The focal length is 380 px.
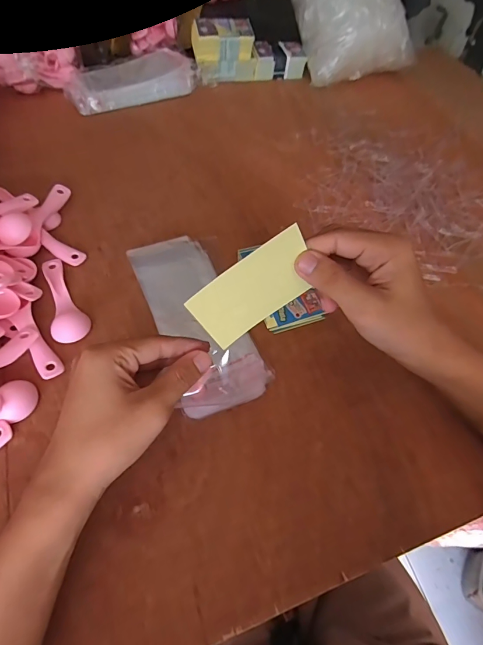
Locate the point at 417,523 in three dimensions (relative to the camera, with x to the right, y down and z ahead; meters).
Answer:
(0.141, 0.161, 0.305)

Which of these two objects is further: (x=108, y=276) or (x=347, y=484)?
(x=108, y=276)

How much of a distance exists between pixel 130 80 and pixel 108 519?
66.1cm

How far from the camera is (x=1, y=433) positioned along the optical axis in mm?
314

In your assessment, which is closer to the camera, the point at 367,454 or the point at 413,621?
the point at 367,454

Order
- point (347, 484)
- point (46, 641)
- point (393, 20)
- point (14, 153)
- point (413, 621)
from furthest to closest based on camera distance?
1. point (393, 20)
2. point (14, 153)
3. point (413, 621)
4. point (347, 484)
5. point (46, 641)

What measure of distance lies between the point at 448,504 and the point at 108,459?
27.4cm

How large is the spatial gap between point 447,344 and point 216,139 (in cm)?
47.4

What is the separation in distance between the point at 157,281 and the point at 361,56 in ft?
1.972

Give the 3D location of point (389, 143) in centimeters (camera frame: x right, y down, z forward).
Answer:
(24.4, -29.3, 62.5)

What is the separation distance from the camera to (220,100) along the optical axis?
675 millimetres

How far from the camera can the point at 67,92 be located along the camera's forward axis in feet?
2.059

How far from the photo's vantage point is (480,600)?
1027 mm

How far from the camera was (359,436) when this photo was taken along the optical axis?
1.118 ft

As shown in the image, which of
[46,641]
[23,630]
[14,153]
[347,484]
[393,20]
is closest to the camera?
[23,630]

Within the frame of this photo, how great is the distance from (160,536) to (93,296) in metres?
0.244

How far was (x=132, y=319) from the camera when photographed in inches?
15.46

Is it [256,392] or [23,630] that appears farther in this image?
[256,392]

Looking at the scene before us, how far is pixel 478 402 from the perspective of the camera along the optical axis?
0.290 m

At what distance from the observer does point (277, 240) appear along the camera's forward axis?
25.9 cm

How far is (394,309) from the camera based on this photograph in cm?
25.5

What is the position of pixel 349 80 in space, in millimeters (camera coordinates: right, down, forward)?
(206, -461, 729)

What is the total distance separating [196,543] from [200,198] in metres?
0.397
